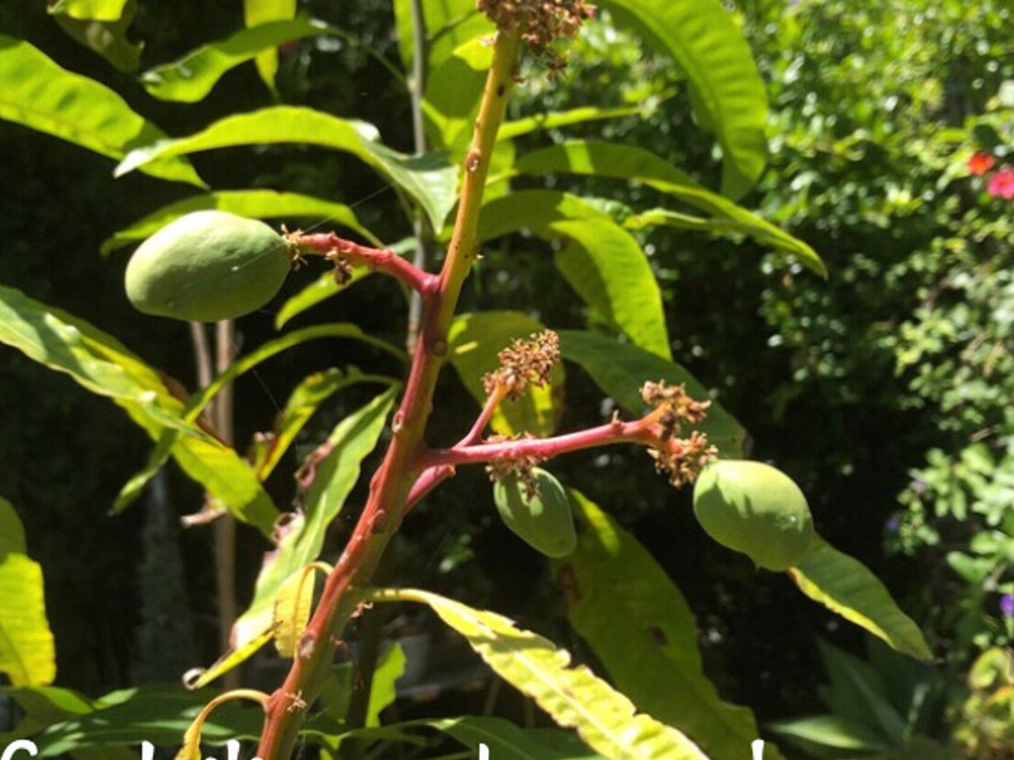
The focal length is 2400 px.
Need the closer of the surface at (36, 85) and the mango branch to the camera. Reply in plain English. The nearer to the camera, of the surface at (36, 85) and the mango branch, is the mango branch.
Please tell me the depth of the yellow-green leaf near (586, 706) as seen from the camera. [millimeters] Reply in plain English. The distance from the camera to the yellow-green leaf near (586, 706) is 711 millimetres.
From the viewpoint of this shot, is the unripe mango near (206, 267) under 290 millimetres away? Nope.
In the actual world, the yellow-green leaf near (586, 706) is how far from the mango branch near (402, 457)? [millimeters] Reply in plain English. The direct distance between the yellow-green leaf near (586, 706) and the mango branch near (402, 457) works out to 93 millimetres.
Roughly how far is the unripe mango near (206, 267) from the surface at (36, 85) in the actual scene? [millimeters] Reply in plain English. The 3D distance between the unripe mango near (206, 267) and the surface at (36, 85) comes to 231 millimetres.
